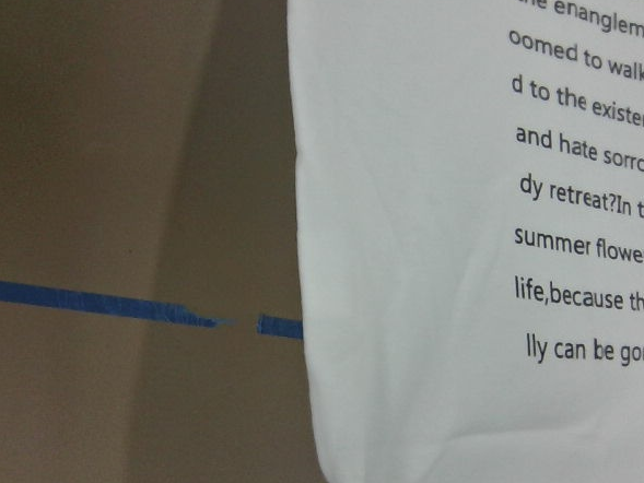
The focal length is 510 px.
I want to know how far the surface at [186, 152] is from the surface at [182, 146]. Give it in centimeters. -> 0.3 centimetres.
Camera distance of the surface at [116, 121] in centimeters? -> 24.1 centimetres.
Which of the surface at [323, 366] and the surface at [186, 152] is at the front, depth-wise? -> The surface at [323, 366].
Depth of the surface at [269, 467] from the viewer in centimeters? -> 27.0 centimetres.
